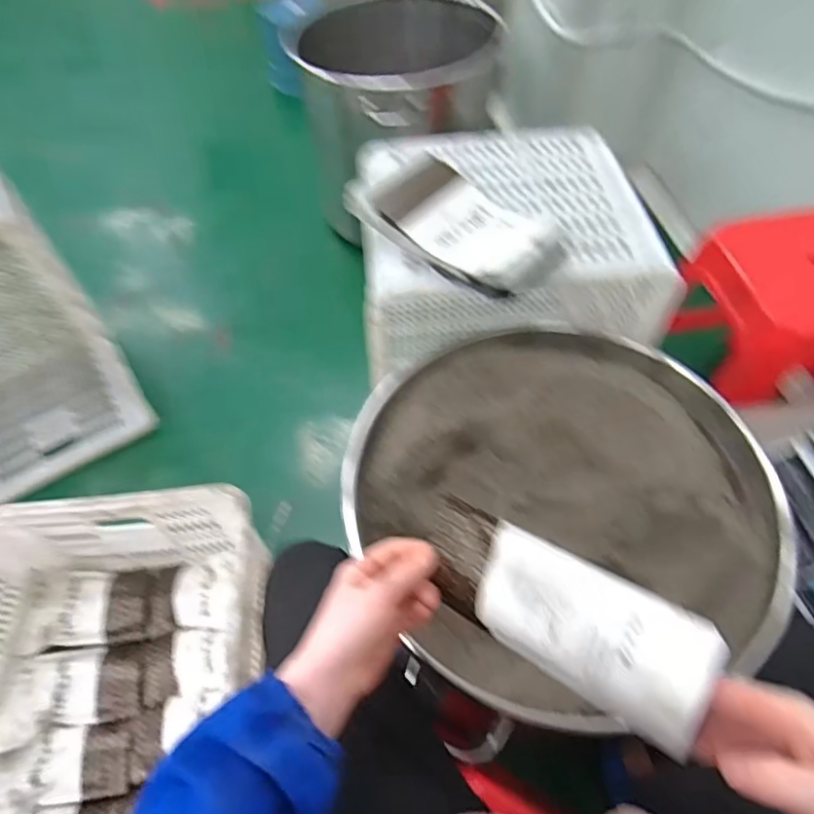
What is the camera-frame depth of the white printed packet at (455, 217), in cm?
77.4
